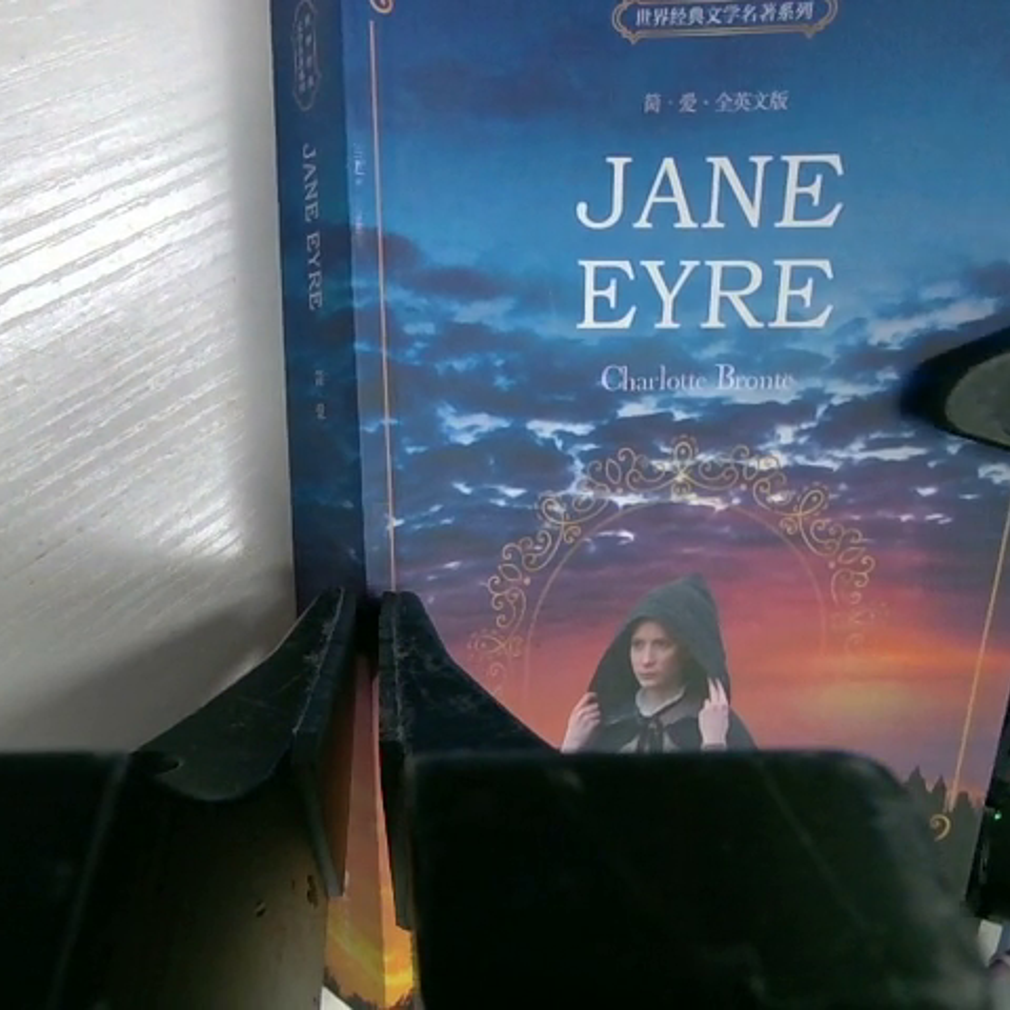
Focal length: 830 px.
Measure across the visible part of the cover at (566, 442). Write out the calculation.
Actual span ≈ 13.2 cm
Edge pixels: (293, 442), (968, 442)
Apparent span = 968 - 293 = 675 px
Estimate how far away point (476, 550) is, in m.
0.151
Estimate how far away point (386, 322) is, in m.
0.138
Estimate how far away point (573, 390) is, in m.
0.146
